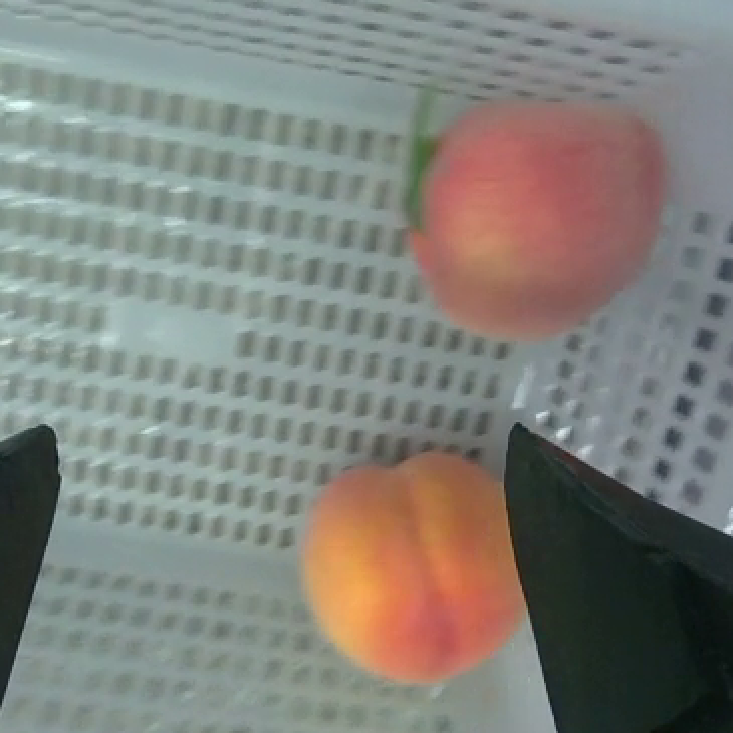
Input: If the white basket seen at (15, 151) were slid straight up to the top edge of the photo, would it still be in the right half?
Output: no
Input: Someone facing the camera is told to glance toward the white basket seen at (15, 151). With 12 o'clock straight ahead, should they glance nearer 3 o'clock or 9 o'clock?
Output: 3 o'clock
